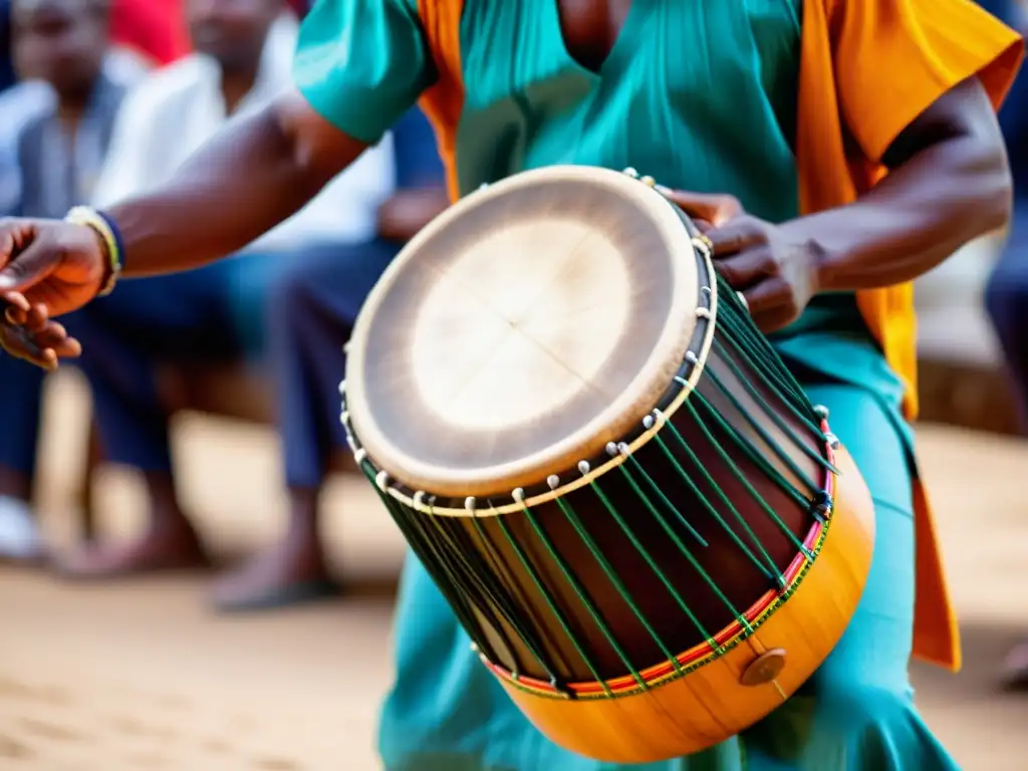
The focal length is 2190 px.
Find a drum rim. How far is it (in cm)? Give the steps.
Position in the image: (584, 434)
Endpoints: (377, 483), (704, 246)
Size in pixels = √((704 - 377)² + (483 - 246)²) = 404 px
Physical size ≈ 27.0 cm
Depth = focal length · physical size / size in pixels = 2190 · 27.0 / 404 = 146.4 cm
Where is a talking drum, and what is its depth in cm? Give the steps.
Position in the image: (604, 467)
Endpoints: (457, 204), (753, 722)
Size in pixels = √((753 - 457)² + (722 - 204)²) = 597 px
Physical size ≈ 40.6 cm
Depth = focal length · physical size / size in pixels = 2190 · 40.6 / 597 = 148.9 cm
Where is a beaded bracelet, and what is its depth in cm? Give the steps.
Position in the image: (104, 238)
Endpoints: (86, 207), (117, 282)
Size in pixels = √((117 - 86)² + (282 - 207)²) = 81 px
Physical size ≈ 6.1 cm
Depth = focal length · physical size / size in pixels = 2190 · 6.1 / 81 = 164.9 cm
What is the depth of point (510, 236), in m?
1.539
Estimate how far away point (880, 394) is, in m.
1.624
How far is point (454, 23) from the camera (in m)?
1.652
